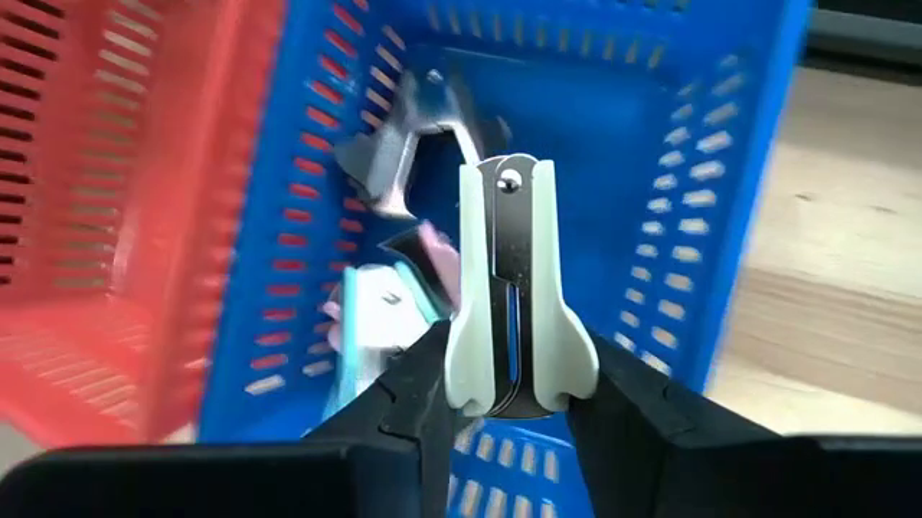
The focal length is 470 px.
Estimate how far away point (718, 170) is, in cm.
10.6
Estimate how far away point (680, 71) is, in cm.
13.6
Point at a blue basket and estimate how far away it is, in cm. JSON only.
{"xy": [631, 85], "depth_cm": 14.9}
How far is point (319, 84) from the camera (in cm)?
12.5
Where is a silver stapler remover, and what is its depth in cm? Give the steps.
Position in the image: (520, 354)
Edge pixels: (521, 154), (521, 417)
Apparent size = 417 - 154 = 263 px
Real size: about 5.4 cm
Distance = focal length * real size / apparent size = 470 * 5.4 / 263 = 9.7 cm
